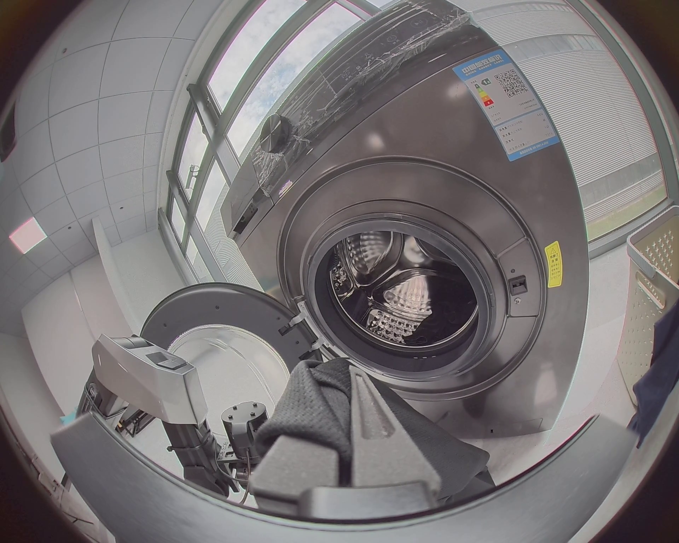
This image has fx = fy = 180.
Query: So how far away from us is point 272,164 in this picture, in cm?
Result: 25.2
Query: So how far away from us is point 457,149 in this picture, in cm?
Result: 14.2
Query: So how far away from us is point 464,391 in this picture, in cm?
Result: 26.6
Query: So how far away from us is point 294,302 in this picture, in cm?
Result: 41.5
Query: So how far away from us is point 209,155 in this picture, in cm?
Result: 145.2
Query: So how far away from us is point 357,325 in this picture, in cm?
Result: 44.1
